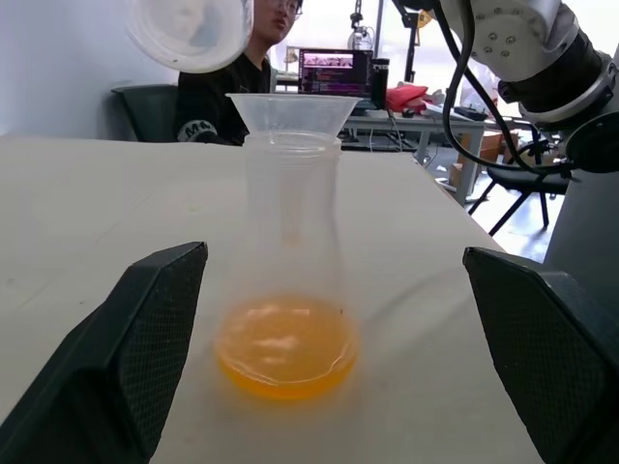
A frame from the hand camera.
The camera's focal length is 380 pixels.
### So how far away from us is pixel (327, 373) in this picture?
It's about 20.4 cm away.

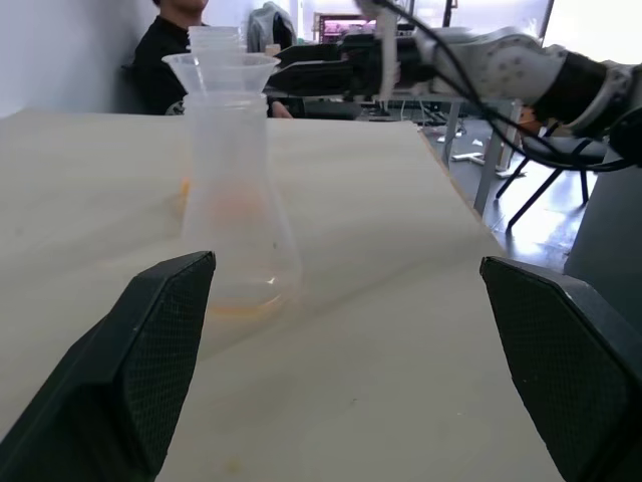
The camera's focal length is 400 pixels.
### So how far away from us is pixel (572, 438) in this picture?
It's about 6.7 cm away.

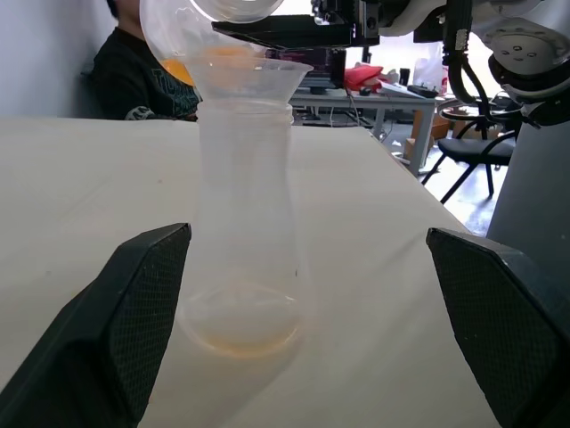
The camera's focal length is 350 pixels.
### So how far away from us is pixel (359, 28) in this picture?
It's about 18.7 cm away.

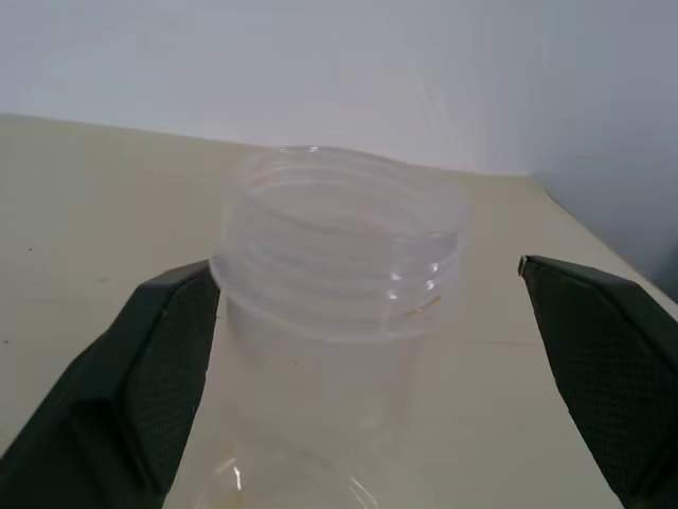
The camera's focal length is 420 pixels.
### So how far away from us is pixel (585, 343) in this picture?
It's about 7.6 cm away.

